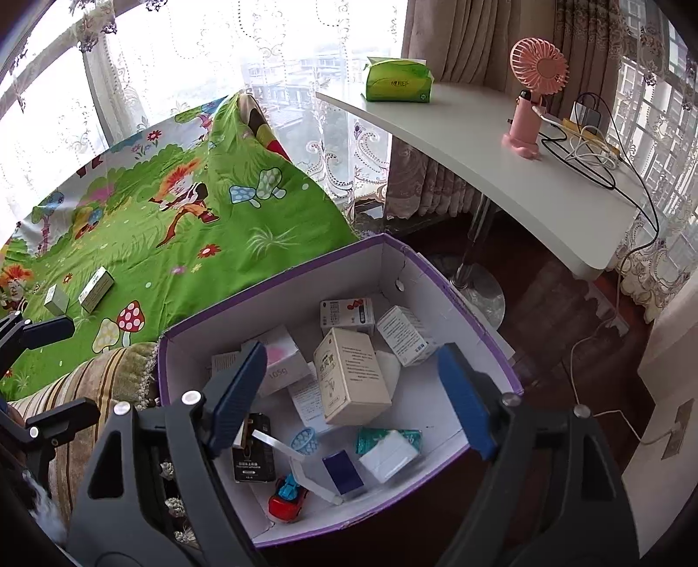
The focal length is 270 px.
Input: Relative to the camera, is pixel (x=463, y=66) farther off than pixel (x=217, y=128)? Answer yes or no.
Output: yes
Input: Pixel (x=409, y=208) vs pixel (x=304, y=181): is the first one farther from the camera? Answer yes or no.
Output: yes
Input: Estimate, in the real 3D scene, the distance from pixel (x=304, y=181) to pixel (x=388, y=195). A rough figure will do. Reply in plain English.
Output: 73 centimetres
